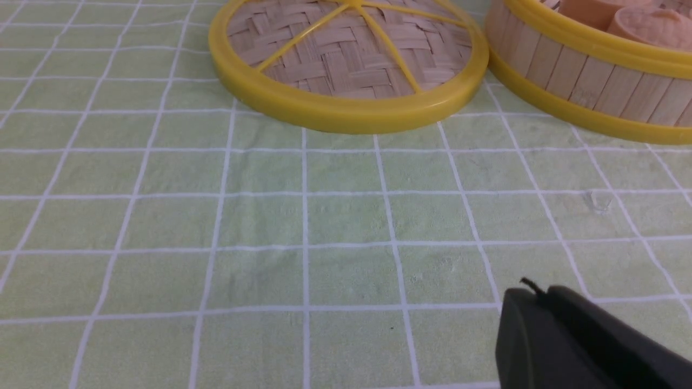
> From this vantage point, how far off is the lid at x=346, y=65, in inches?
about 13.9 inches
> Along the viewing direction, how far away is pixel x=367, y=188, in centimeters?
about 29.0 centimeters
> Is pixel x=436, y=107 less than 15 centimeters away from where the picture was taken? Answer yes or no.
no
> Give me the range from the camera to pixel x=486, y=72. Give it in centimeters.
about 40.1 centimeters
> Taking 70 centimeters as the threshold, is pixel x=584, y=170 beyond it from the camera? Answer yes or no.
no
